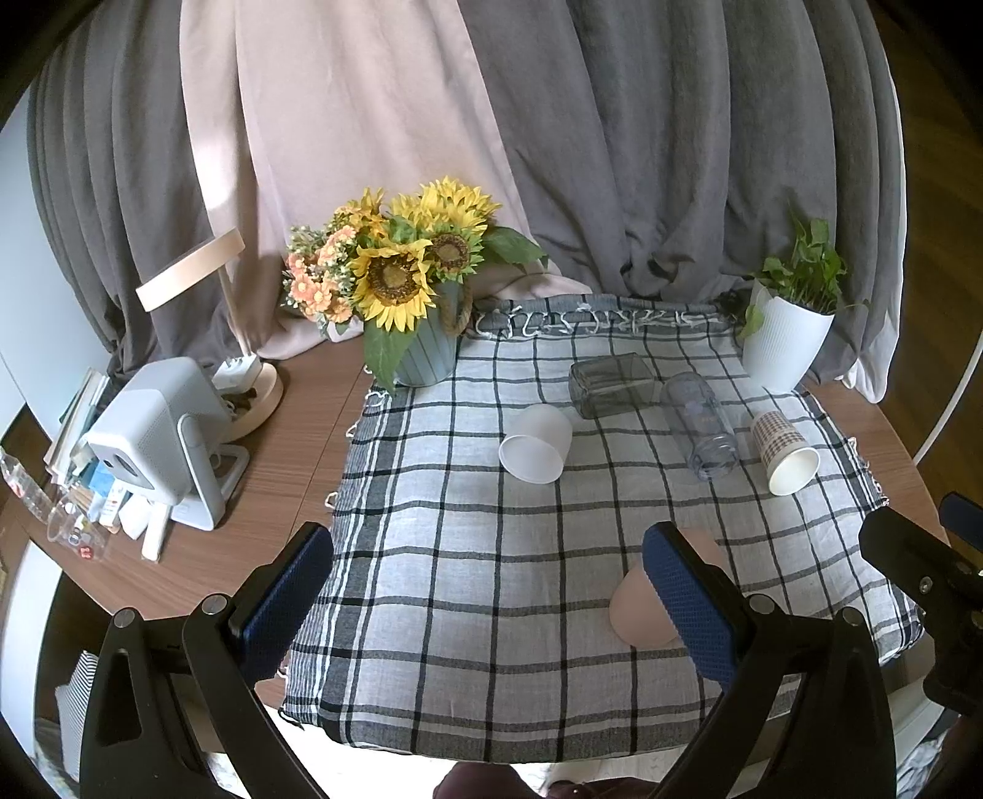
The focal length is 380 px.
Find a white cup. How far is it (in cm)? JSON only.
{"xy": [534, 450], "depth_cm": 37.2}
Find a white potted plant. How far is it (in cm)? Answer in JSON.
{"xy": [797, 295], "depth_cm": 36.1}
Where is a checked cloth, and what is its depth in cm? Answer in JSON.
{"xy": [459, 633], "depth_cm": 29.0}
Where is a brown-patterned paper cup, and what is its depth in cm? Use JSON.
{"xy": [790, 461], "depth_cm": 31.3}
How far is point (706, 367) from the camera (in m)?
0.519
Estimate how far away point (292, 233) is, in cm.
32.4
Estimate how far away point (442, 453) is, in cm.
44.5
